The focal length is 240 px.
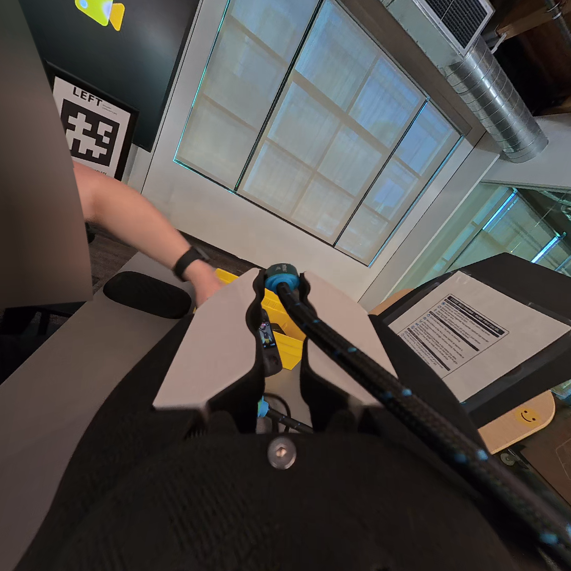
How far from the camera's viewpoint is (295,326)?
72.4 centimetres

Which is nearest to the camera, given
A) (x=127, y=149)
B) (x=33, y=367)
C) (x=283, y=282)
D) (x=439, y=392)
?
(x=439, y=392)

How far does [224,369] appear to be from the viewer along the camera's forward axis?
72 millimetres

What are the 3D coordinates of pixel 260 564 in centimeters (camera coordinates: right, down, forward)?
(-0.4, 4.3, 3.7)

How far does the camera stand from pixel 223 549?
0.127 feet

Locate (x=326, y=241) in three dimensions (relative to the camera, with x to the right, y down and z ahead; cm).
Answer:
(58.9, -63.1, 344.9)

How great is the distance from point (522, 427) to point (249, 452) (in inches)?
17.94

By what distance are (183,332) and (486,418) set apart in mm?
459

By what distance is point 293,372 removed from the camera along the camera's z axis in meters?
0.630

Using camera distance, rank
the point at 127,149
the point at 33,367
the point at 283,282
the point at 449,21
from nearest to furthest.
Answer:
the point at 283,282 → the point at 33,367 → the point at 127,149 → the point at 449,21

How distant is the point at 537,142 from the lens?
2504mm

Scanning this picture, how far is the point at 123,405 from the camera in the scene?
0.063m

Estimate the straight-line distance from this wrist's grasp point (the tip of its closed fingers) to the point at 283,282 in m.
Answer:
0.025

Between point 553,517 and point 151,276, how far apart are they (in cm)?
74.9

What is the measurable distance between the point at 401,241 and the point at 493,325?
11.708ft

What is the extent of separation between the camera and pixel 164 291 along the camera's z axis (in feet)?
2.016

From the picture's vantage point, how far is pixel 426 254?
3.532 meters

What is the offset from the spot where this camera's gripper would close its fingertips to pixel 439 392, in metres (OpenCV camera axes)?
(0.044, 0.036, -0.079)

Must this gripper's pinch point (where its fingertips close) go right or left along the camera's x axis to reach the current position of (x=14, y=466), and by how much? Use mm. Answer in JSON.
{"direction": "left", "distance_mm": 290}

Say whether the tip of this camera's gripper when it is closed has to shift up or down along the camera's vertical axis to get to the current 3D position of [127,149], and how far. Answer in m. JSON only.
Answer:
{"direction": "up", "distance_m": 0.489}

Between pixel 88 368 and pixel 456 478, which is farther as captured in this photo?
pixel 88 368

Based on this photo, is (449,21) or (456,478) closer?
(456,478)

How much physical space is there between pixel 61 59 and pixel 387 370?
5.927 ft

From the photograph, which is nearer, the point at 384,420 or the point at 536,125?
the point at 384,420

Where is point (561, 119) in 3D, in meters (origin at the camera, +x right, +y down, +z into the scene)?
(2.890, -1.737, 2.505)

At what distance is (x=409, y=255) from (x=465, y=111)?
1.804 m

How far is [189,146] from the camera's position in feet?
8.523
